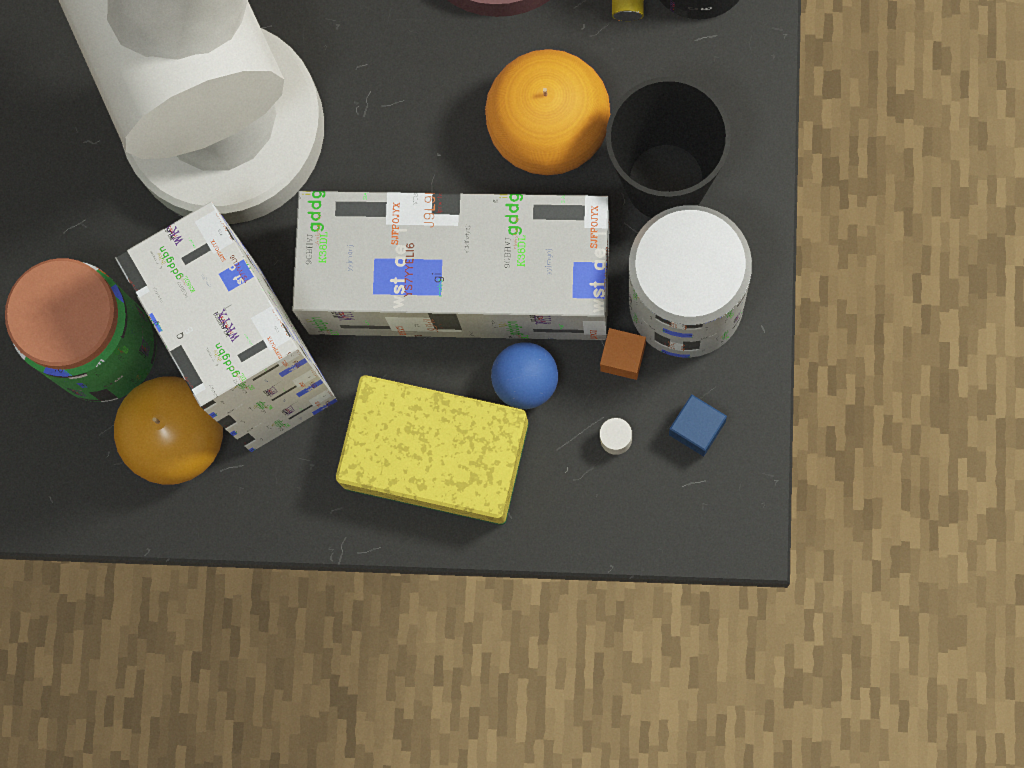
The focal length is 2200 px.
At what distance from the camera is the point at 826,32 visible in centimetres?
232.2

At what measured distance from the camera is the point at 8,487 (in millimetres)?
1431

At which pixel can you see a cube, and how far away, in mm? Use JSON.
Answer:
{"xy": [697, 425], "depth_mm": 1387}

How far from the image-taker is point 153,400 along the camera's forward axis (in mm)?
1373

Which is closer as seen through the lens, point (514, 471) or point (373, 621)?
point (514, 471)

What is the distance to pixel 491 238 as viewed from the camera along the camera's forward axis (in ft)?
4.486

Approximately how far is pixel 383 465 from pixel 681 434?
189 mm

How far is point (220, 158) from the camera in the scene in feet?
4.590

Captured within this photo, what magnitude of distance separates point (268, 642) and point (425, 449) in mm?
906

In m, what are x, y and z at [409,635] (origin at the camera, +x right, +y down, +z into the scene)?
(-0.104, 0.255, 2.230)

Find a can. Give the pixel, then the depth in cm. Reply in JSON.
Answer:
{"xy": [688, 280], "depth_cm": 131.8}

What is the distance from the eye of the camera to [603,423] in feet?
4.649

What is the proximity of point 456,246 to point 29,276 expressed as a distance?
0.262 m

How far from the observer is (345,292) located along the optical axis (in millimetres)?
1366

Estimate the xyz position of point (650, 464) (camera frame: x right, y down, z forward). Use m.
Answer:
(0.089, 0.052, 1.410)

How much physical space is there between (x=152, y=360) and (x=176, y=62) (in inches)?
10.42

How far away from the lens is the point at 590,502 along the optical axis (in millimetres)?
1408

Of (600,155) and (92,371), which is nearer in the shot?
(92,371)

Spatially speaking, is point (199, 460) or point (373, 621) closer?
point (199, 460)
